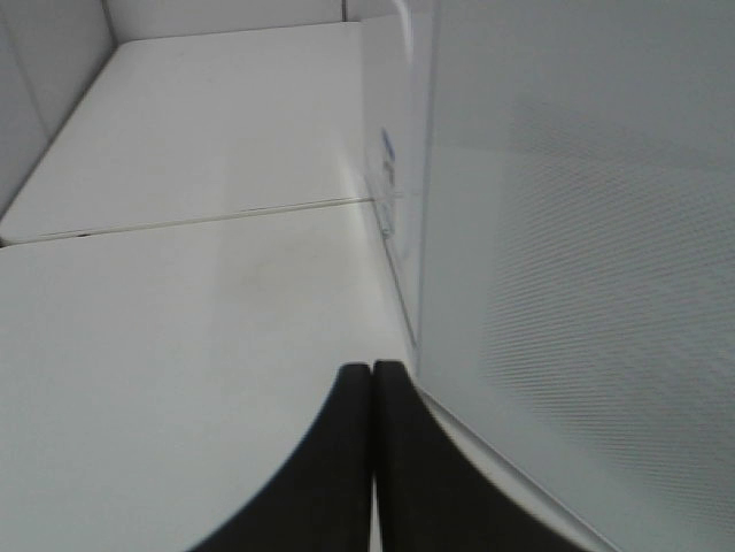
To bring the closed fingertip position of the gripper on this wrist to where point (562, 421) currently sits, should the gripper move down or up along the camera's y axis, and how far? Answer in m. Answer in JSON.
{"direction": "down", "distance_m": 0.045}

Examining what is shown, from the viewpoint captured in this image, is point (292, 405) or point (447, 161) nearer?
point (447, 161)

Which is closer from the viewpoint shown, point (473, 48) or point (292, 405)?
point (473, 48)

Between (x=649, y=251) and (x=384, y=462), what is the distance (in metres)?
0.135

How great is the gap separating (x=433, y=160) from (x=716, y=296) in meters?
0.124

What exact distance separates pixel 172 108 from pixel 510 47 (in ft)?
2.125

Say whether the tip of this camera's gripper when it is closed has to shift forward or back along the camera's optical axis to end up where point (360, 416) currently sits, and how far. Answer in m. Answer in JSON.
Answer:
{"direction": "back", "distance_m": 0.027}

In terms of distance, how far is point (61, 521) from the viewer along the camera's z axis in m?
0.308

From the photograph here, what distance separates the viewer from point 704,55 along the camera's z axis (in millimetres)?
149

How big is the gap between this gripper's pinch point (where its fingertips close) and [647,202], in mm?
115

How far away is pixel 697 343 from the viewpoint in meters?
0.185

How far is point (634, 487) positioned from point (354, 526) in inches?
8.58

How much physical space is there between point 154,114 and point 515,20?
25.49 inches

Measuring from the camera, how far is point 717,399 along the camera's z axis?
7.42 inches

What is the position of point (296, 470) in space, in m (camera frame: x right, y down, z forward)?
(-0.009, 0.030, 0.079)

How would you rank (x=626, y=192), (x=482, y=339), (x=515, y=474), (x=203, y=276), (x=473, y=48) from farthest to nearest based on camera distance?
(x=203, y=276)
(x=515, y=474)
(x=482, y=339)
(x=473, y=48)
(x=626, y=192)

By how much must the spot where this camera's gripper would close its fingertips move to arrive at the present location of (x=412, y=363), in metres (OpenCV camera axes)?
(0.032, 0.044, 0.260)

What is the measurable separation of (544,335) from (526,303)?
0.051 ft

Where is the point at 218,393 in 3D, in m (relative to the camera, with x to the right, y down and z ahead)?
(-0.095, 0.093, 0.370)

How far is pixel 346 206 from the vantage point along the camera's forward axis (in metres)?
0.542

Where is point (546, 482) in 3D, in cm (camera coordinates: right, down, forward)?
(9.3, 11.9, 29.5)

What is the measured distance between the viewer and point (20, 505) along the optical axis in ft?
1.040

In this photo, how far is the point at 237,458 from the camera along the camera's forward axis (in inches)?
13.07

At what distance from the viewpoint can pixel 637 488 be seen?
238 mm

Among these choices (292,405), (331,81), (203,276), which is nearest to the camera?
(292,405)

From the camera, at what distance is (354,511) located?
0.069 metres

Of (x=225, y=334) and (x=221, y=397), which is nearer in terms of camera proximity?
(x=221, y=397)
